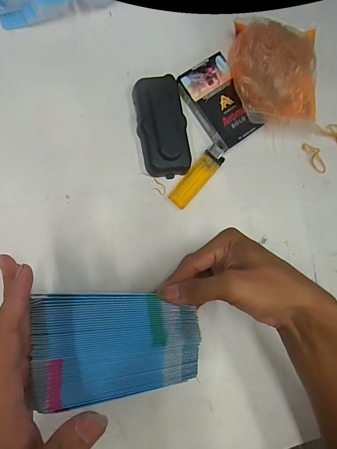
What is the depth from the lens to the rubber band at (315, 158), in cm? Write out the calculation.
Opposite edges: (306, 143), (323, 173)
Real size across the view: about 4.3 cm
Size in the image = sqrt((323 - 306)^2 + (173 - 143)^2) = 34 px
Focal length: about 300 px
Depth = focal length * real size / size in the image = 300 * 4.3 / 34 = 37.9 cm
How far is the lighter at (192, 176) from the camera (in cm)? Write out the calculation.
Opposite edges: (221, 149), (173, 204)
Real size across the view: about 8.2 cm
Size in the image = sqrt((221 - 173)^2 + (204 - 149)^2) = 73 px
Depth = focal length * real size / size in the image = 300 * 8.2 / 73 = 33.7 cm
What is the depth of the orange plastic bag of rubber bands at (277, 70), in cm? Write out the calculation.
Opposite edges: (271, 19), (271, 123)
Real size across the view: about 12.1 cm
Size in the image = 123 - 19 = 104 px
Depth = focal length * real size / size in the image = 300 * 12.1 / 104 = 34.9 cm
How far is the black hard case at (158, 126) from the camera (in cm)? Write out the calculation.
Opposite edges: (153, 77), (169, 179)
Real size across the view: about 11.3 cm
Size in the image = sqrt((169 - 153)^2 + (179 - 77)^2) = 103 px
Depth = focal length * real size / size in the image = 300 * 11.3 / 103 = 32.9 cm
